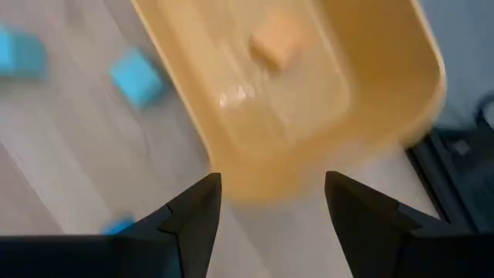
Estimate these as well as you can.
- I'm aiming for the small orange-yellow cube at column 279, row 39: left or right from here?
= right
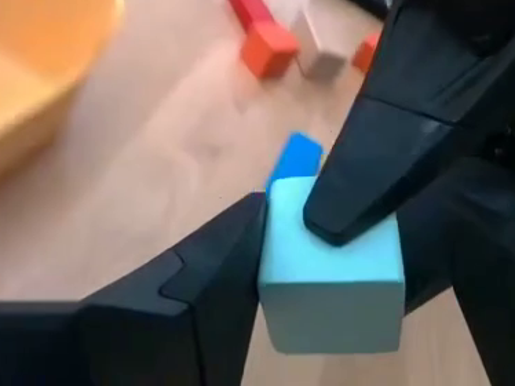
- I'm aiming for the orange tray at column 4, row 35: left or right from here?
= left
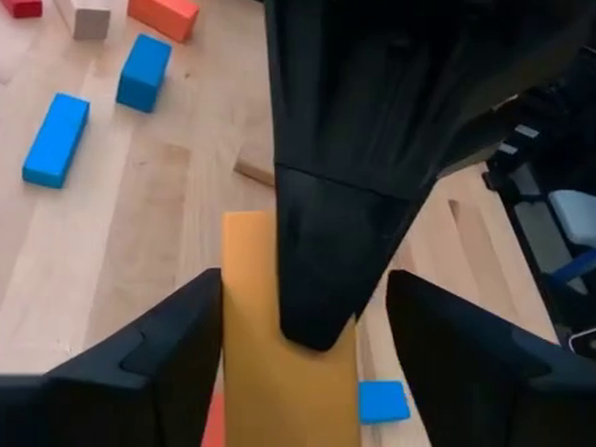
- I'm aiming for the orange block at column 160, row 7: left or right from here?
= left
